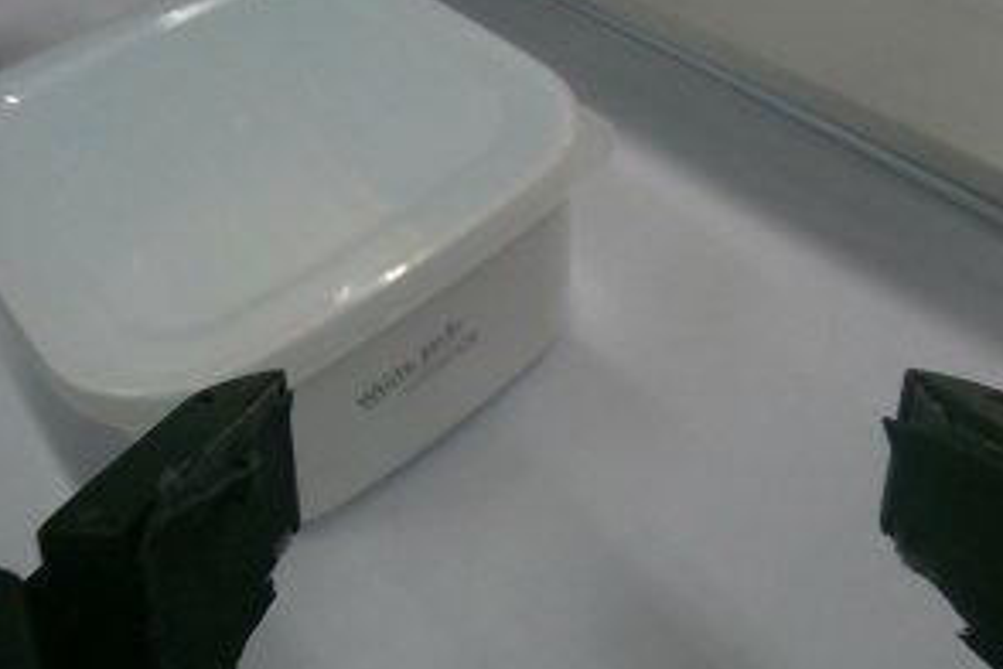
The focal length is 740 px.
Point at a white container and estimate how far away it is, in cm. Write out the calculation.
Pixel: (165, 209)
Endpoints: (47, 370), (521, 54)
Size in pixels = √((521 - 47)² + (370 - 54)²) = 570 px
Physical size ≈ 10.8 cm
Depth = focal length × physical size / size in pixels = 740 × 10.8 / 570 = 14.0 cm
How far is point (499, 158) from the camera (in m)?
0.139
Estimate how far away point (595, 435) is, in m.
0.181
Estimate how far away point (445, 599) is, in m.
0.160
